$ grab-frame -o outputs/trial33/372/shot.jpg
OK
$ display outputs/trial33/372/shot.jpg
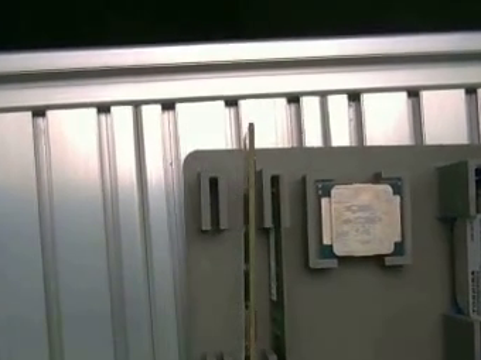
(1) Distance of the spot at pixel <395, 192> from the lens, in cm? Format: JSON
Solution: {"value_cm": 35}
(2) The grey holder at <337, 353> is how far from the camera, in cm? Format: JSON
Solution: {"value_cm": 34}
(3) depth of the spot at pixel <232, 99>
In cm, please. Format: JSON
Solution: {"value_cm": 36}
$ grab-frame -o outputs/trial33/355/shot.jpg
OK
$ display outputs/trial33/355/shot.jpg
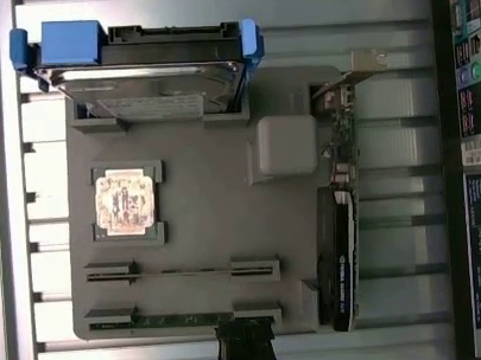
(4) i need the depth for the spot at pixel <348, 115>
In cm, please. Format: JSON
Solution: {"value_cm": 30}
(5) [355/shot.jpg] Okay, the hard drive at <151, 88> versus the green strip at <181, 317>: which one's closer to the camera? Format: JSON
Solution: {"value": "hard drive"}
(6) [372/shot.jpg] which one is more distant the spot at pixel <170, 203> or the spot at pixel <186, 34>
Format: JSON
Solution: {"value": "spot at pixel <186, 34>"}
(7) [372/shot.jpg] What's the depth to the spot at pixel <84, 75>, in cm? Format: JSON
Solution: {"value_cm": 35}
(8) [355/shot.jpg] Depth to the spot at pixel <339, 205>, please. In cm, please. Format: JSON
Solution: {"value_cm": 30}
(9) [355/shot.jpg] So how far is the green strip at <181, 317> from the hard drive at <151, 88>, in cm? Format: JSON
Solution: {"value_cm": 19}
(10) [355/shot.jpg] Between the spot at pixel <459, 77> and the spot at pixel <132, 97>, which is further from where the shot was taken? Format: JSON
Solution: {"value": "spot at pixel <459, 77>"}
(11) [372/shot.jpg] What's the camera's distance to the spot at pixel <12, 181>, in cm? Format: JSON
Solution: {"value_cm": 34}
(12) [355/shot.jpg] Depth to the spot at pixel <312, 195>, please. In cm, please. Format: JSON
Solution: {"value_cm": 37}
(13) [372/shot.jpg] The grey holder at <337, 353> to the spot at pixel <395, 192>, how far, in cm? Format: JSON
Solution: {"value_cm": 11}
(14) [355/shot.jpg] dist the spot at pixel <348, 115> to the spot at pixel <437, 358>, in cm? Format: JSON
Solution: {"value_cm": 22}
